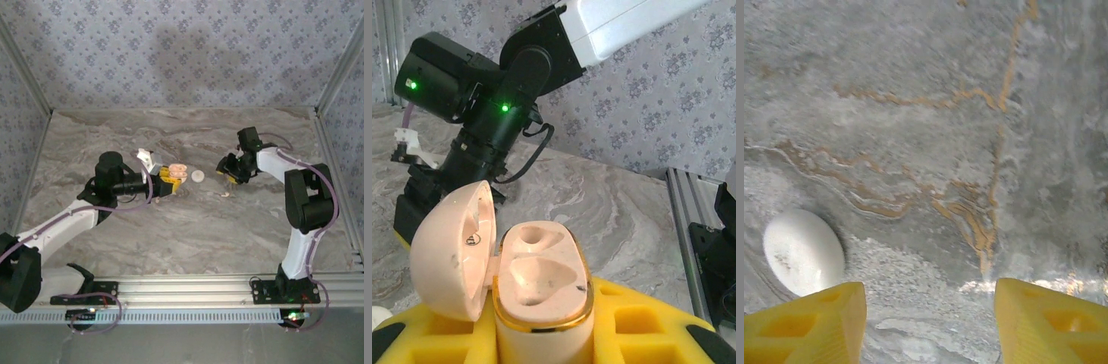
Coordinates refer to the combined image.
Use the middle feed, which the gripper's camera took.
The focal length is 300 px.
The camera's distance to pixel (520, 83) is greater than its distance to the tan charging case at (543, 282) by 18.4 centimetres.
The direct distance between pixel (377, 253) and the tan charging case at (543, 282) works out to 37.7 centimetres.
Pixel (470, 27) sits 66.5 centimetres from the camera.
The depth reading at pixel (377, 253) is 36.7 centimetres.
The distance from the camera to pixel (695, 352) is 5.5 centimetres.
